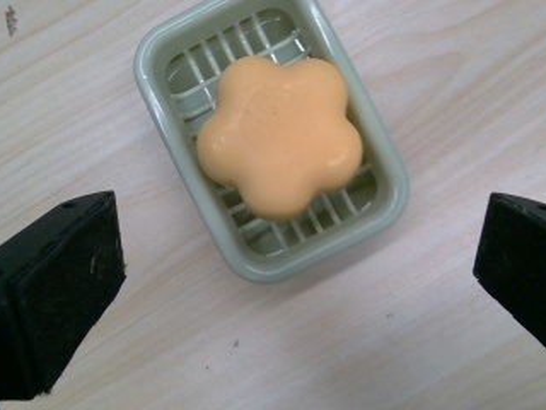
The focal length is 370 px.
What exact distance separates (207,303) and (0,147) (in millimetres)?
136

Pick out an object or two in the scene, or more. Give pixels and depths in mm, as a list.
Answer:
- orange soap (282, 135): 142 mm

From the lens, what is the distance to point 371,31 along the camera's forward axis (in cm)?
18.3

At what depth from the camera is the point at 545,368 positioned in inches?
7.03

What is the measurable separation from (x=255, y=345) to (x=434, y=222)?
0.108 m

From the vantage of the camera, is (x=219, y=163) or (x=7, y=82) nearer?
(x=219, y=163)

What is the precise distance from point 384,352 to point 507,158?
11.3cm

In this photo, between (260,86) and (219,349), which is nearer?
(260,86)

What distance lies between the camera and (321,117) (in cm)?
14.2

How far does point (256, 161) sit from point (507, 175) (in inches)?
5.00

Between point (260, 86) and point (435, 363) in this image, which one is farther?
point (435, 363)

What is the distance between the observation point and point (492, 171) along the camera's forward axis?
7.09 inches

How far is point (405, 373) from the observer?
7.17 inches

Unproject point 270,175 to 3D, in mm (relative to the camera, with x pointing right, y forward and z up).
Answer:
(-1, 140, 11)

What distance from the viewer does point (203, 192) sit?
6.17 inches

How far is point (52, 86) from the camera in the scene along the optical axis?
19.2 cm

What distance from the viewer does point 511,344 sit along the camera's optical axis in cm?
18.0

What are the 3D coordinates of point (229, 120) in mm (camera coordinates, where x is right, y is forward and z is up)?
(-17, 143, 33)
